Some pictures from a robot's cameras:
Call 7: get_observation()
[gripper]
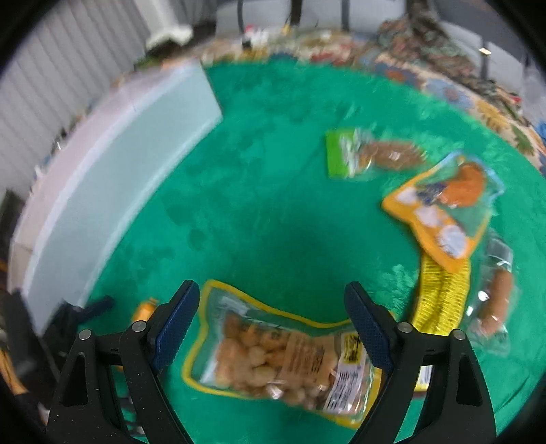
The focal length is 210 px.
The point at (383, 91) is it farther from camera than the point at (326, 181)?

yes

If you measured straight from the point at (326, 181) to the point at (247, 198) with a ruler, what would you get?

Around 0.078 m.

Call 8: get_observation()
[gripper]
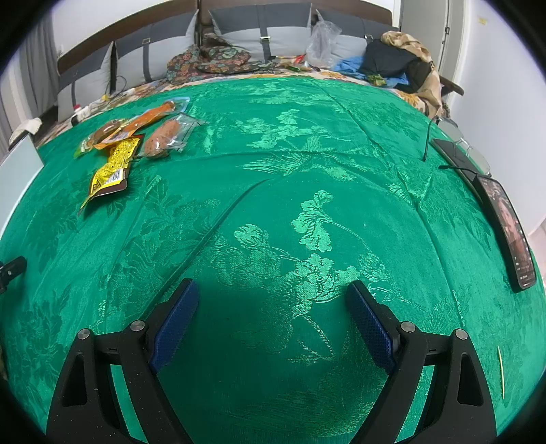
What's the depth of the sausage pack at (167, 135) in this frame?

Close to 0.200 m.

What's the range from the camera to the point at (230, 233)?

Approximately 0.143 m.

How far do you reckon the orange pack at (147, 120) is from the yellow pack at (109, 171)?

Roughly 0.126 m.

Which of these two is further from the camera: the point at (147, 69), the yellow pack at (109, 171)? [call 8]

Farther: the point at (147, 69)

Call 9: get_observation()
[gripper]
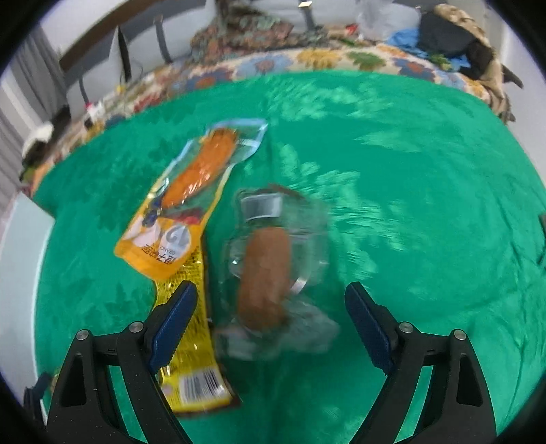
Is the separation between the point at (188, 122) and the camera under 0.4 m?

yes

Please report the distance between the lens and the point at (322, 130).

Roughly 0.187 m from the viewpoint.

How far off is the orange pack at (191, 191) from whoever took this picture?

Its depth is about 0.158 m.

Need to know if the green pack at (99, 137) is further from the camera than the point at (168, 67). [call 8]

no

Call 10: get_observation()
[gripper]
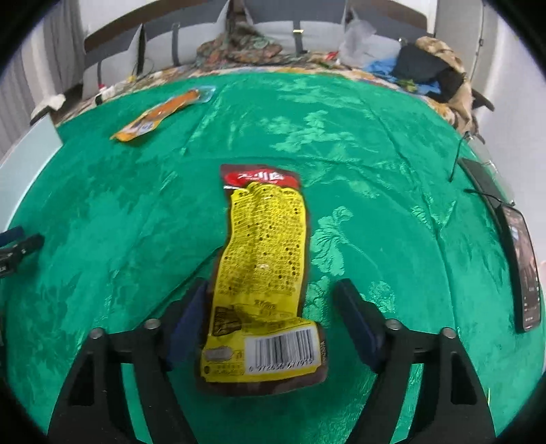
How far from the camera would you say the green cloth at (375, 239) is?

The green cloth at (375, 239) sits about 0.140 m away.

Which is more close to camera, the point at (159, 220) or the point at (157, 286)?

Going with the point at (157, 286).

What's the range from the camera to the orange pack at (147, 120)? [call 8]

Maybe 0.251 m.

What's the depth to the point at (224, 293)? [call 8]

0.117 m, roughly.

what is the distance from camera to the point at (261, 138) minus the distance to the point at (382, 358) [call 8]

My estimate is 0.160 m.

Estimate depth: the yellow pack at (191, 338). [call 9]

Somewhere near 0.110 m.

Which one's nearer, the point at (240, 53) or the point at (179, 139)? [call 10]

That would be the point at (179, 139).

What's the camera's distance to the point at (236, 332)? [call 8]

The depth is 0.103 m.

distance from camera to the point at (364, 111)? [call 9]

Looks like 0.196 m.

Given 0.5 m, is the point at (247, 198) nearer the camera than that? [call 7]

yes

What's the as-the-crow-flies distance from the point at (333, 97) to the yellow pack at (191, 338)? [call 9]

Roughly 0.279 m in a straight line.

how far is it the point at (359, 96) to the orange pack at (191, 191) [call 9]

They're about 0.228 m apart.

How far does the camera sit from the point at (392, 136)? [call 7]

Looks like 0.206 m.

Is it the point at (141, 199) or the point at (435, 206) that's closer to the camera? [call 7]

Should be the point at (435, 206).

